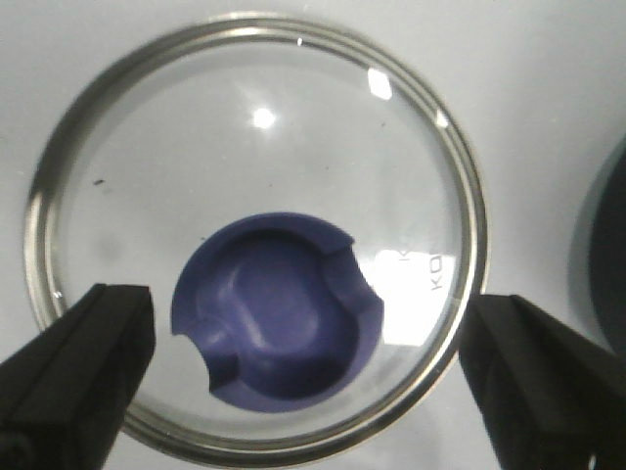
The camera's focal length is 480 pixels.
[request] What is the direct line distance between point (x=280, y=363) and point (x=536, y=186), in m? Tell me briefly.
[reply] Just about 0.124 meters.
[request] What's the z-distance of point (x=536, y=186) from the camera, in m? Tell me briefly.
[reply] Maybe 0.193 meters.
[request] At what distance from the camera does point (x=280, y=363) appear, in m? Tell me briefly.
[reply] About 0.139 meters.
[request] Camera-to-point (x=349, y=82) range, in m? Tell me briefly.
[reply] Somewhere near 0.173 meters.
